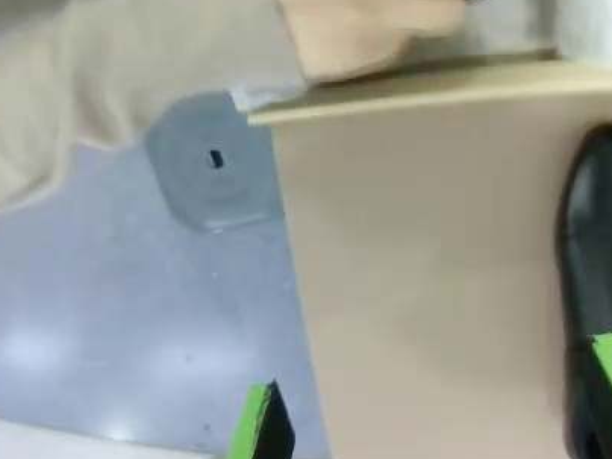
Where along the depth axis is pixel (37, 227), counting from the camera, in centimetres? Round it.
166 centimetres
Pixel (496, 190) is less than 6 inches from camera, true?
no
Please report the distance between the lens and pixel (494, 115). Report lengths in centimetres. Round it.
35 centimetres
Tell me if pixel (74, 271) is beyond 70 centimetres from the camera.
yes
